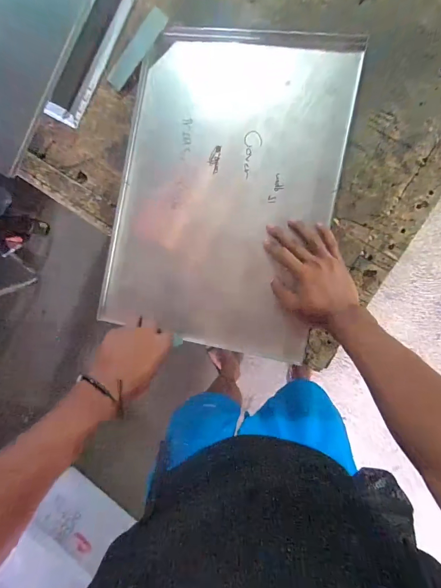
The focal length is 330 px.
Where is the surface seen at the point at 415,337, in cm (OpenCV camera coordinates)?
(72.1, 16.3, 121.0)

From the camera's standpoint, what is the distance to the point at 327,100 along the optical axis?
19.78 inches

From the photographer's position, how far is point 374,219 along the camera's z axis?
493 millimetres

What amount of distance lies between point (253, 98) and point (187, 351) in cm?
96.6

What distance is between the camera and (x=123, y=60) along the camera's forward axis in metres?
0.567

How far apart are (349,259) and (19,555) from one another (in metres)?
1.533

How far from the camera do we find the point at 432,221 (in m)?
1.163

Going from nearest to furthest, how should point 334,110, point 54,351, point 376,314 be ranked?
point 334,110
point 376,314
point 54,351

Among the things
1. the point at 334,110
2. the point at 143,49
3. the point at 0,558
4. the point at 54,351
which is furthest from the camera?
the point at 54,351

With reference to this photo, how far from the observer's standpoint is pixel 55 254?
1.497 meters

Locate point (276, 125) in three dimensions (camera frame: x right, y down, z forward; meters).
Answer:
(0.089, -0.268, 0.519)

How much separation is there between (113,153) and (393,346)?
53.7 centimetres

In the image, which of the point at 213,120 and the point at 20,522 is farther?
the point at 213,120

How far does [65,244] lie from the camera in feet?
4.947

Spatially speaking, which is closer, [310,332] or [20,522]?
[20,522]

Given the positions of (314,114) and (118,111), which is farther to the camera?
(118,111)

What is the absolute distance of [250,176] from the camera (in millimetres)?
529

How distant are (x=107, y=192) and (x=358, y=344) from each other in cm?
47.9

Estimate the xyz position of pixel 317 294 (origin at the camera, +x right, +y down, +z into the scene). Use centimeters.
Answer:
(13.9, 0.1, 46.8)

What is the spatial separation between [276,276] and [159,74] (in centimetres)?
39.5

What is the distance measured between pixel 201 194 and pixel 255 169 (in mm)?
96

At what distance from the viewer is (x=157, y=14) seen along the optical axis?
541mm

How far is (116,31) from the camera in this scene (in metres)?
0.562
